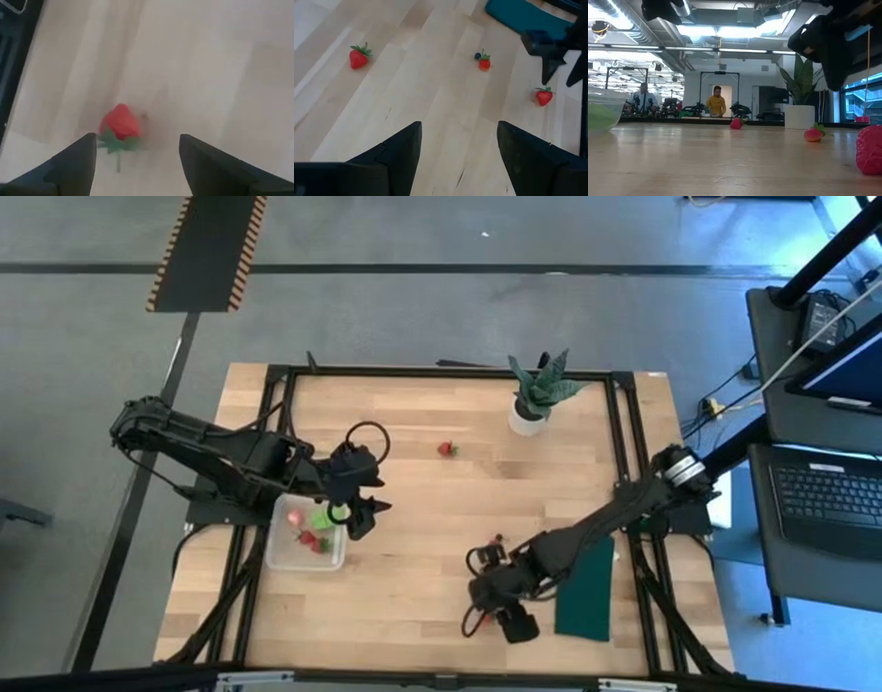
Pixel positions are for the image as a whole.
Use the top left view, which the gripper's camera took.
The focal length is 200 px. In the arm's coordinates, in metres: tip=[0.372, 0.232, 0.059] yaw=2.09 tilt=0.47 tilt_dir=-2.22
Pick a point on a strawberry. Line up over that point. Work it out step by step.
Strawberry: pixel (120, 122)
Spot straight below the gripper: (148, 137)
Error right in the picture ≈ -0.022 m
Error up in the picture ≈ 0.012 m
Picture right, in the arm's axes = (cos(yaw), sin(yaw)) = (cos(2.09), sin(2.09)) = (-0.496, 0.868)
Picture up, in the arm's axes = (-sin(yaw), cos(yaw)) = (-0.868, -0.496)
Move = error right × picture right + error up × picture up = -0.022 × (-0.496, 0.868) + 0.012 × (-0.868, -0.496) = (0.000, -0.025) m
Target = tip + move = (0.372, 0.232) + (0.000, -0.025) = (0.372, 0.207) m
Distance to move = √(0.000² + (-0.025)²) = 0.025 m
Lined up before the move (within 0.02 m)? 0.025 ≥ 0.02, so no
